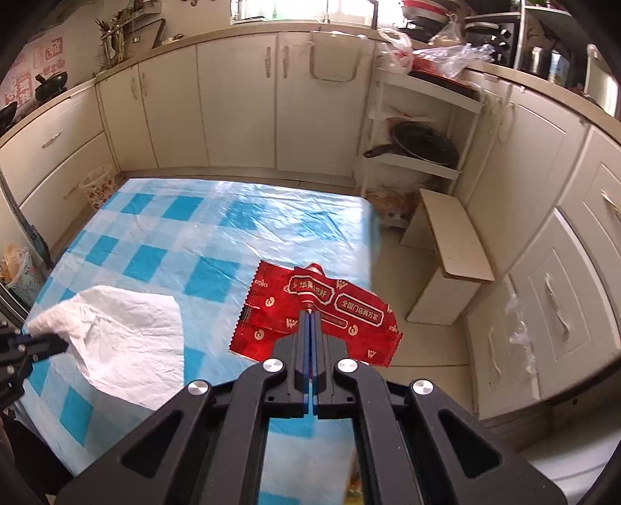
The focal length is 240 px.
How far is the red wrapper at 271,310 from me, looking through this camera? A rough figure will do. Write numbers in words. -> One hundred forty-two millimetres
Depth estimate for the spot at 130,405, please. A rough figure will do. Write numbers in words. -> One hundred forty-three millimetres
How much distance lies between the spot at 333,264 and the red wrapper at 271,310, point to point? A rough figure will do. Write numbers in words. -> One hundred thirty-nine millimetres
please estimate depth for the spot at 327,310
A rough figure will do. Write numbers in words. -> One hundred forty-two millimetres
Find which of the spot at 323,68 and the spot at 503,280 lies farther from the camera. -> The spot at 323,68
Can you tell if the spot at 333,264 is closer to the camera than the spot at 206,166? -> Yep
